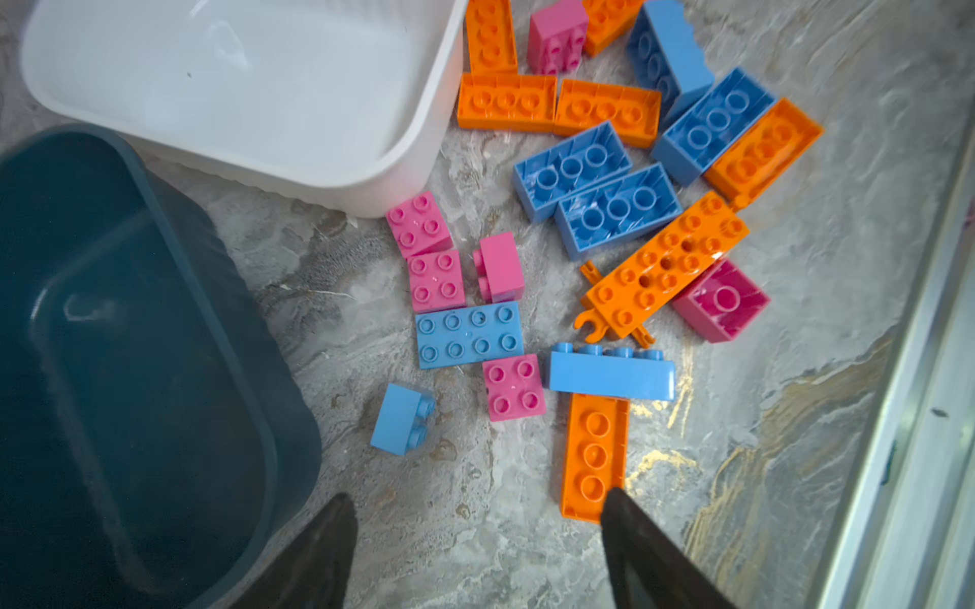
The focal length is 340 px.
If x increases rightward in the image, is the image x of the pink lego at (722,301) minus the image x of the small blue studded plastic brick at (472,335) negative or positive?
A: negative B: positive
B
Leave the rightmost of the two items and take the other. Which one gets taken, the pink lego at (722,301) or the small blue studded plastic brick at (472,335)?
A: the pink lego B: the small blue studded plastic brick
B
